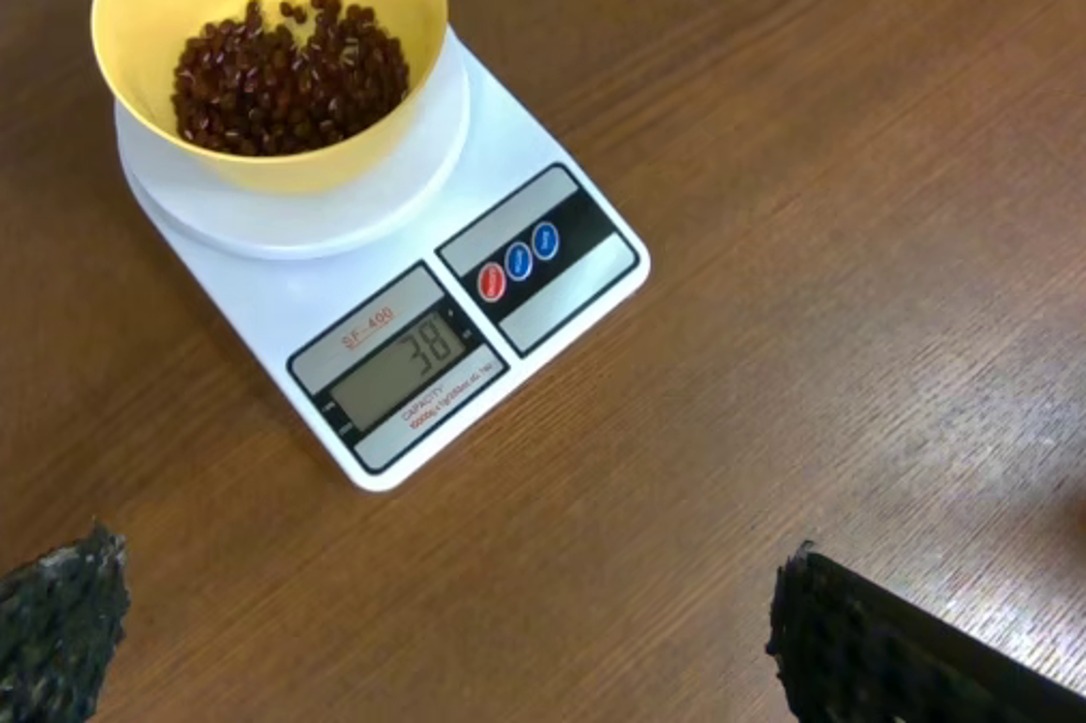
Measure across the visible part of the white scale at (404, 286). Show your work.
Real size ≈ 15.0 cm
Edges: (229, 318), (507, 95)
Size in the image = √((507 - 229)² + (318 - 95)²) = 356 px
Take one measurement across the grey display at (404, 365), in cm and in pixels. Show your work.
Real size ≈ 5.0 cm
Edges: (346, 410), (450, 331)
Size in the image = √((450 - 346)² + (410 - 331)²) = 131 px
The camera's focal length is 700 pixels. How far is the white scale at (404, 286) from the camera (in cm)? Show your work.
Distance = focal length · real size / size in the image = 700 · 15.0 / 356 = 29.5 cm
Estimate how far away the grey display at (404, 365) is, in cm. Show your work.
Distance = focal length · real size / size in the image = 700 · 5.0 / 131 = 26.7 cm
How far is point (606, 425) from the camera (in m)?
0.285
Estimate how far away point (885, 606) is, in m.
0.077
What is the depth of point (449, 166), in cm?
28.1
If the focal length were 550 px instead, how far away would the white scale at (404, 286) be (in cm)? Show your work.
Distance = focal length · real size / size in the image = 550 · 15.0 / 356 = 23.2 cm
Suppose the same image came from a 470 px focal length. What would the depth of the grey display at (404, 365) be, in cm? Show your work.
Distance = focal length · real size / size in the image = 470 · 5.0 / 131 = 17.9 cm
